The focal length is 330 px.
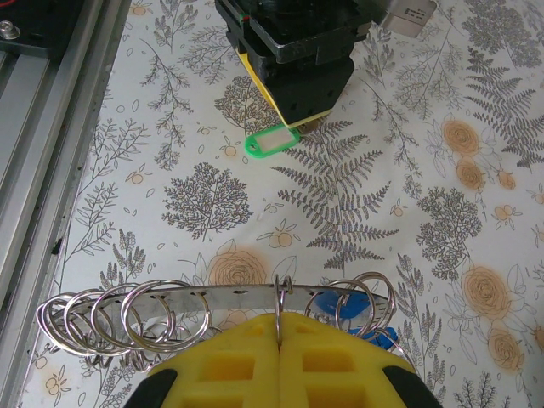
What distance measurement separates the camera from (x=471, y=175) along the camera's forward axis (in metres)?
0.303

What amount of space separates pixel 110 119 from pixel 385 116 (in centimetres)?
23.6

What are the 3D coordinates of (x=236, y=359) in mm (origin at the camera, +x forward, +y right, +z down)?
(72, -8, 34)

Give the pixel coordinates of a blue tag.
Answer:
(335, 303)

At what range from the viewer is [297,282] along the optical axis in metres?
0.231

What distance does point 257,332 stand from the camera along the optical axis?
0.080m

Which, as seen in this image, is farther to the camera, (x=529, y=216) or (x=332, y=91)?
(x=529, y=216)

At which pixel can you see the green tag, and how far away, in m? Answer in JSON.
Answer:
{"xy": [270, 142], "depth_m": 0.270}

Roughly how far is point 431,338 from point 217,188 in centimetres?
18.9

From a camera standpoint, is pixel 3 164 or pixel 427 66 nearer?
pixel 3 164

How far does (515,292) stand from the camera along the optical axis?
0.264m

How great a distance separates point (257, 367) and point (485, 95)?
0.396m

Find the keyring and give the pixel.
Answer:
(206, 318)

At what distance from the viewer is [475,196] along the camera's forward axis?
0.965ft

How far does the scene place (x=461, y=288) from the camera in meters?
0.255

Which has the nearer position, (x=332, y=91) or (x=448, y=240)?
(x=332, y=91)

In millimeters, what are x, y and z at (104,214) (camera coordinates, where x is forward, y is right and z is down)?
(222, -114, 7)

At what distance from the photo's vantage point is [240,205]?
0.804 ft

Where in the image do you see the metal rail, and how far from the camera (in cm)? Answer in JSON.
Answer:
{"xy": [42, 127], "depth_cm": 23.9}

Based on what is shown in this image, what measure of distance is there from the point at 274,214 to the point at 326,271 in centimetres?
5.6

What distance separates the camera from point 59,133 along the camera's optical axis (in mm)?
244
